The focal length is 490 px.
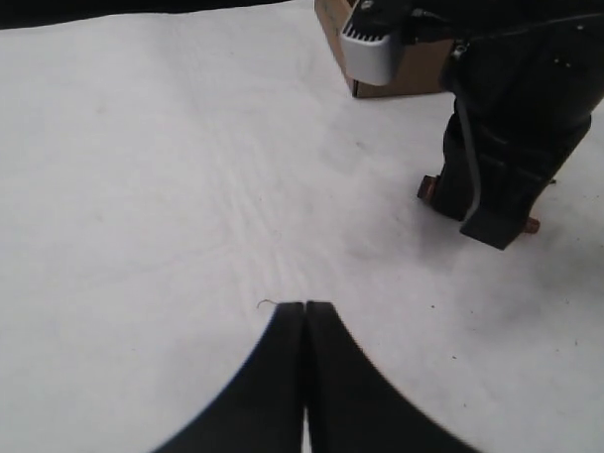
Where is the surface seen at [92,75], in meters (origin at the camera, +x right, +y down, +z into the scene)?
(-0.170, -0.123, 0.396)

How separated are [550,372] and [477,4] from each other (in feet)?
0.591

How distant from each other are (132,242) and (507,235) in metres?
0.203

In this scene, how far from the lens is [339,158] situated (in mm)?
347

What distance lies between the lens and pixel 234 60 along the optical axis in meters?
0.423

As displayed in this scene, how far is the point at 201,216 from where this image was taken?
30.5cm

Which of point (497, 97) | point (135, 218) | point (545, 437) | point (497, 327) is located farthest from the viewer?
point (135, 218)

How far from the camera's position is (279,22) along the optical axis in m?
0.471

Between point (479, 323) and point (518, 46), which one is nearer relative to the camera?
point (518, 46)

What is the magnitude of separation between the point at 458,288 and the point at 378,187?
0.286 feet

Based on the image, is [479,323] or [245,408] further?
[479,323]

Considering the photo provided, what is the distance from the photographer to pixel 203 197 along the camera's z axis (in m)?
0.315

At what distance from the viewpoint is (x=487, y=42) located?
0.625 feet

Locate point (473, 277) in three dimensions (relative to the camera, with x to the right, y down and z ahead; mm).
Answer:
(99, 29, 286)

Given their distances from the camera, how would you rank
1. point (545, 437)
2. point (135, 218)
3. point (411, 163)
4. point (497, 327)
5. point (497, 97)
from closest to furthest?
point (497, 97)
point (545, 437)
point (497, 327)
point (135, 218)
point (411, 163)

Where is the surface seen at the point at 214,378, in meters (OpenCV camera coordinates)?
(-0.042, 0.073, 0.239)

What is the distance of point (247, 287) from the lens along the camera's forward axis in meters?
0.272

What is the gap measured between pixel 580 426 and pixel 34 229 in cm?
30.7

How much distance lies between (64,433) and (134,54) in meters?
0.315

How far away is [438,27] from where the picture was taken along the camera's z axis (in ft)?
0.636

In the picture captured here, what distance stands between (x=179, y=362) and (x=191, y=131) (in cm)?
17.9

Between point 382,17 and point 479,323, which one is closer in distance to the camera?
point 382,17

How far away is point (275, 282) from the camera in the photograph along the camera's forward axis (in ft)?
0.907
